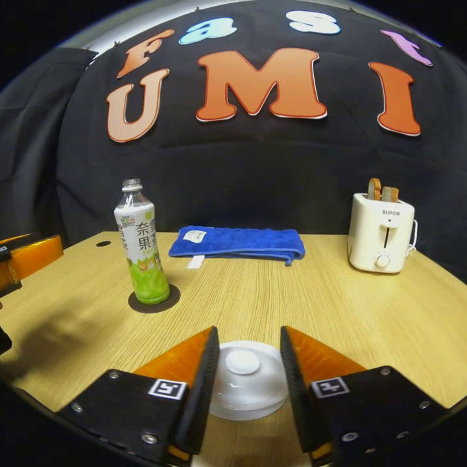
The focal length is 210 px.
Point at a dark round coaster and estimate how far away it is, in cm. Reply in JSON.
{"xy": [171, 299], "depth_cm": 31.6}
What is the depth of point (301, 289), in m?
0.35
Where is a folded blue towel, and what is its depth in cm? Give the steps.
Pixel: (237, 241)
Opposite edges: (173, 243), (304, 247)
Apparent span = √((304 - 173)² + (247 - 243)²) = 131 px
Real span ≈ 34.2 cm
Depth = focal length × real span / apparent span = 210 × 34.2 / 131 = 54.8 cm
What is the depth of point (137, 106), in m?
0.50
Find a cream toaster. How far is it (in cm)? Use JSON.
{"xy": [381, 230], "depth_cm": 34.4}
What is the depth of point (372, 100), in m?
0.40
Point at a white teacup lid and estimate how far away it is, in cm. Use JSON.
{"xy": [244, 383], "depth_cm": 10.2}
